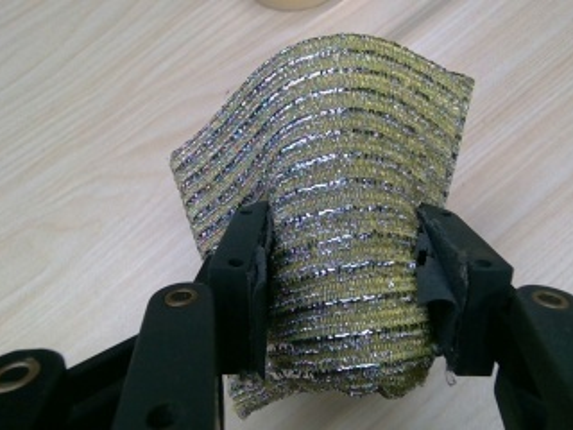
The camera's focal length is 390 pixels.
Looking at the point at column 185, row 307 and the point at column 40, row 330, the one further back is the point at column 40, row 330.
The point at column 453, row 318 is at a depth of 8 centimetres.
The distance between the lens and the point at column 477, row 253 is 8 centimetres.
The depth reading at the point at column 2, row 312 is 20 centimetres.
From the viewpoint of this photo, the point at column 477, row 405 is 15 centimetres away.
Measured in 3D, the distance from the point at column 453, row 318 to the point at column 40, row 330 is 19 centimetres.
